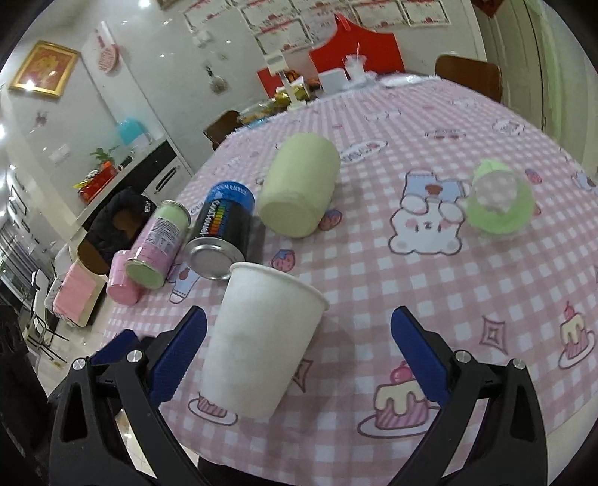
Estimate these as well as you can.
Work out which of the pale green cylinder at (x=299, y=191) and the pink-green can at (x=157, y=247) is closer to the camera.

the pale green cylinder

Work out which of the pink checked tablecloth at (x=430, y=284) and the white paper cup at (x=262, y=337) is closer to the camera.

the white paper cup

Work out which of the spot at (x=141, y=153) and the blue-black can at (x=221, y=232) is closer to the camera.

the blue-black can at (x=221, y=232)

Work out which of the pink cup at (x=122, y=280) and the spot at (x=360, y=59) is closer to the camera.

the pink cup at (x=122, y=280)

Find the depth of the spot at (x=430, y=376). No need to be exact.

7 cm

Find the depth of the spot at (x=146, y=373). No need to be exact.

6 cm

